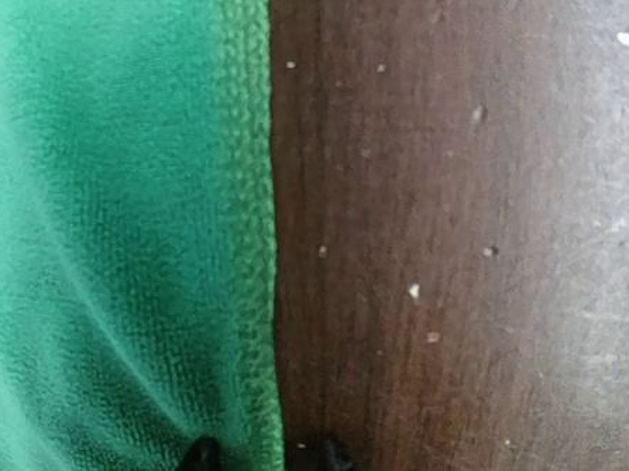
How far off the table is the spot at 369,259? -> 0 mm
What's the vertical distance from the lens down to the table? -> 90 mm
